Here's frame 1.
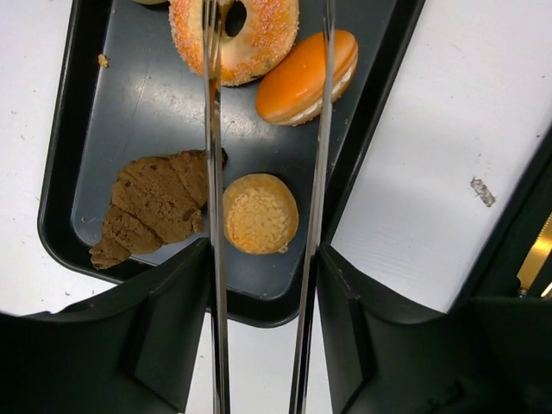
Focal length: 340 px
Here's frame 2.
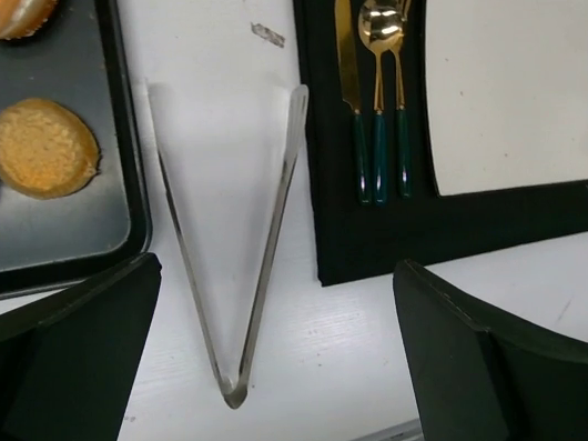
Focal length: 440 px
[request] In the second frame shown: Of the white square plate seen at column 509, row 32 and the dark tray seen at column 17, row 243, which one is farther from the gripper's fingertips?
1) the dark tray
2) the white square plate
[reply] 2)
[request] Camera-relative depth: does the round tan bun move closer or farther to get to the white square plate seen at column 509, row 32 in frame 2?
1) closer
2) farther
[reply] 2)
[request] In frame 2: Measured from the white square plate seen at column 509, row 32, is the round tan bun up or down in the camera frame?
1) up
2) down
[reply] 2)
